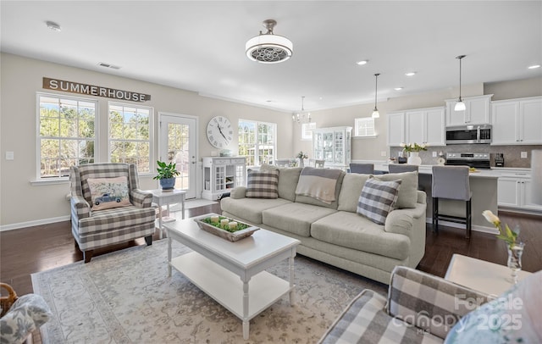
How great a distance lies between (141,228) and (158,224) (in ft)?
3.03

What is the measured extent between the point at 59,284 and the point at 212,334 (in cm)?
162

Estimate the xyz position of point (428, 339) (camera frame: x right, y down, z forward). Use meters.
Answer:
(0.65, 0.69, 1.02)

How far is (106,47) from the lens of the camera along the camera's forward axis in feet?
11.2

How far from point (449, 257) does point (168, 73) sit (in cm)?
507

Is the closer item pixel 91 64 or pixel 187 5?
pixel 187 5

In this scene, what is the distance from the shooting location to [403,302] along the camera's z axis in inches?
44.7

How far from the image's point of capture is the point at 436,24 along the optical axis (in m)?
2.83

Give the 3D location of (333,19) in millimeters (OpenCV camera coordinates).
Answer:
(694, -1694, 2752)

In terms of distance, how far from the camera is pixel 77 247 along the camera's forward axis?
3.03 m

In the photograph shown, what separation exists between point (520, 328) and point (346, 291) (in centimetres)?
158

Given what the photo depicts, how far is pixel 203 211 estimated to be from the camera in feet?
15.6

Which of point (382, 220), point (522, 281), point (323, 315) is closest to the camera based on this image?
point (522, 281)

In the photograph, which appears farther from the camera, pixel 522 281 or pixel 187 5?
pixel 187 5

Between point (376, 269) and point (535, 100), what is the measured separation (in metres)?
5.30

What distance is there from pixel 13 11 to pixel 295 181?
12.0ft

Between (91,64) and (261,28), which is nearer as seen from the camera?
(261,28)

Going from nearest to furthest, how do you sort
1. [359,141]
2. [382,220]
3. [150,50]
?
[382,220]
[150,50]
[359,141]

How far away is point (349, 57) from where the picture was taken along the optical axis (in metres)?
3.80

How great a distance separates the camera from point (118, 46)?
338 cm

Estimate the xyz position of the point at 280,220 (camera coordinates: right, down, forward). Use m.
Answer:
(0.11, 0.54, 2.73)

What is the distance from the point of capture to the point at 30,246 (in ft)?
9.93

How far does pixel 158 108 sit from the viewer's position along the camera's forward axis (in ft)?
17.2
